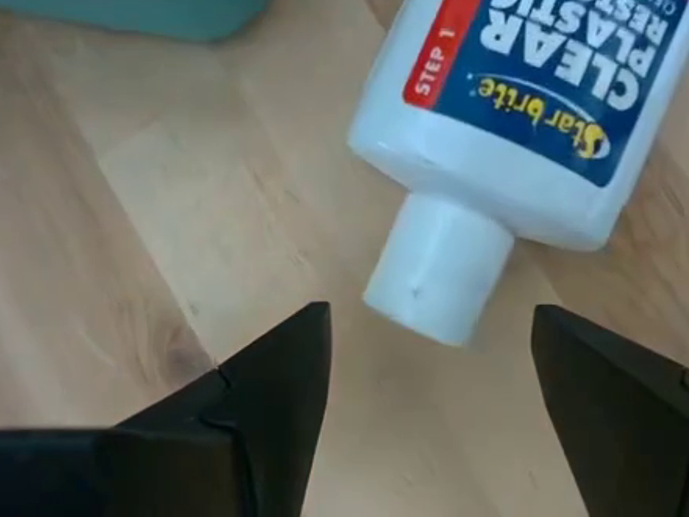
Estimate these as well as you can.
how far is the hand from the bottle at [536, 50] at the finger tips
Report lengths in inches.
2.4 in away.
